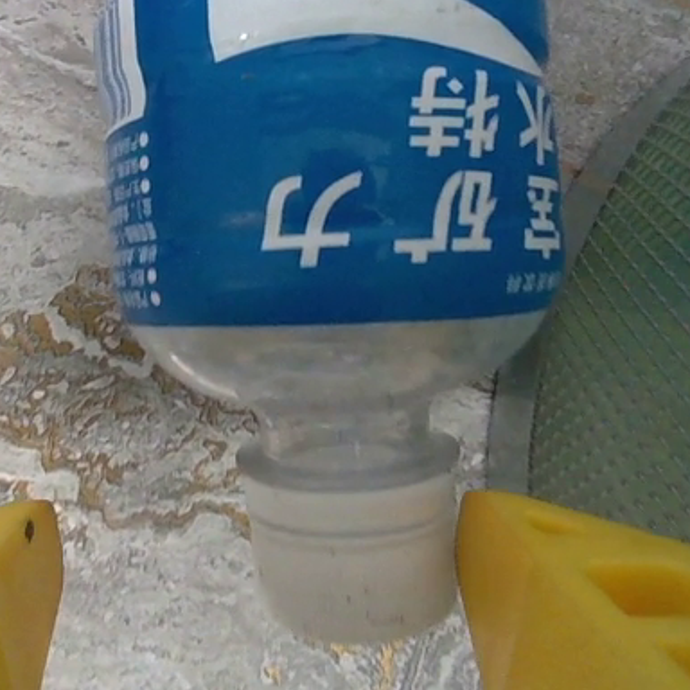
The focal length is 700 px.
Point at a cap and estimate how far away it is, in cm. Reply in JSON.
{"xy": [354, 559], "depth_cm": 8.9}
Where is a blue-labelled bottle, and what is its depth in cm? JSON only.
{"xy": [335, 191], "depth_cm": 7.4}
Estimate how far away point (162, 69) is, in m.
0.081
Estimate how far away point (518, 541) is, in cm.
7.5
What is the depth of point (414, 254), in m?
0.075
